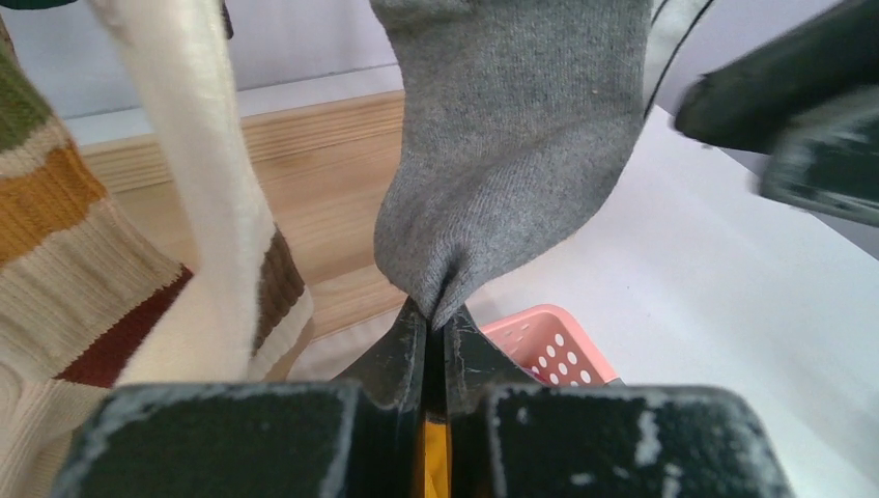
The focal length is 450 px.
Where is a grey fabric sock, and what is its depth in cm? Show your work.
Location: (522, 67)
Opposite edges: (401, 163), (624, 163)
Apparent span = 624 − 401 = 223 px
Physical span ≈ 7.3 cm
Depth = focal length × physical span ÷ apparent span = 450 × 7.3 ÷ 223 = 14.7 cm
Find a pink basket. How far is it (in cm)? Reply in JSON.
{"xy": [541, 337], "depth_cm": 32.2}
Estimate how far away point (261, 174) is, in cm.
46.2
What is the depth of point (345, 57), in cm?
63.2
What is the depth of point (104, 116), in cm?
50.5
